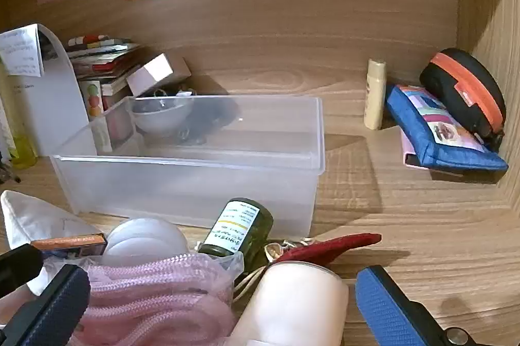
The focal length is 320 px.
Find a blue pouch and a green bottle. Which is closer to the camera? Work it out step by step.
Blue pouch: at (443, 132), depth ≈ 28.3 cm
Green bottle: at (240, 232), depth ≈ 22.4 cm
Comparison: 22.4 < 28.3
Answer: green bottle
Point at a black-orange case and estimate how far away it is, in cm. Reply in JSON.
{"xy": [466, 91], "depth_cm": 26.9}
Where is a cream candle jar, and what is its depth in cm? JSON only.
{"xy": [289, 327], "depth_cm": 13.3}
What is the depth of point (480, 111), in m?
0.258
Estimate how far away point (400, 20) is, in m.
0.368
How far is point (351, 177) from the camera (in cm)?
33.8
